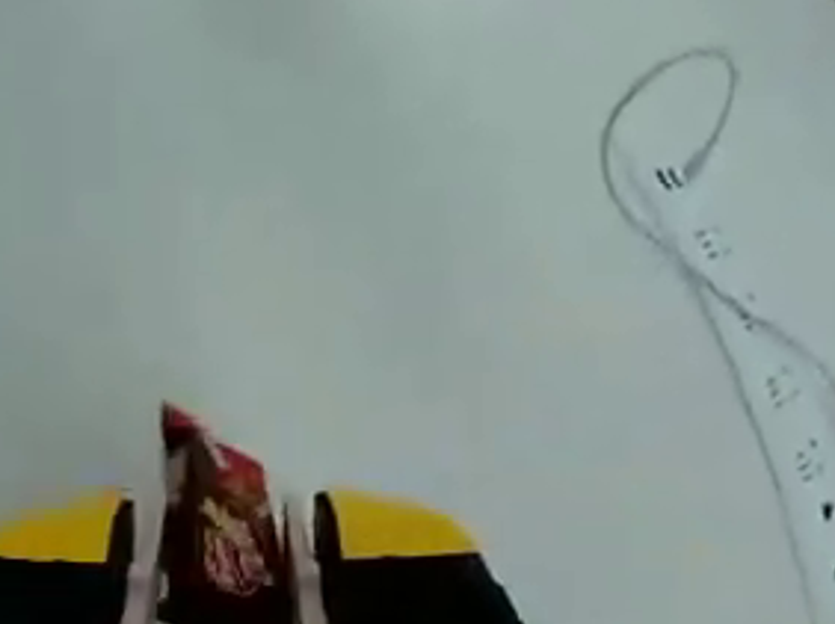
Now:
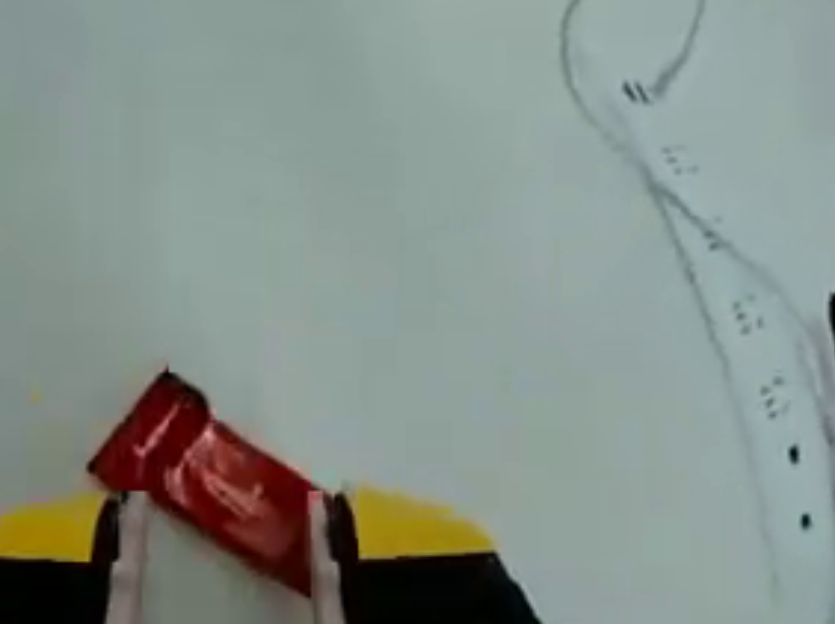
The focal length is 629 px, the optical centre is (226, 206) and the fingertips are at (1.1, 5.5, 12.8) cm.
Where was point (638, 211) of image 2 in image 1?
[672, 293]
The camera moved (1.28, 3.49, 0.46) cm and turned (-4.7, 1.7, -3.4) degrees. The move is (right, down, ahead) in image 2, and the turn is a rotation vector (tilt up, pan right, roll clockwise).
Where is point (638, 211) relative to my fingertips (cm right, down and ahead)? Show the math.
Same point in image 1: (672, 293)
Lens distortion: too large to triangulate
Depth by eye ≈ 23.2 cm
Right of the camera ≈ 17.9 cm
Down from the camera ≈ 0.2 cm
Offset = (right, down, depth) − fingertips = (17.9, 0.2, 23.2) − (1.1, 5.5, 12.8) = (16.8, -5.3, 10.4) cm
Is that point where the fingertips would close? no
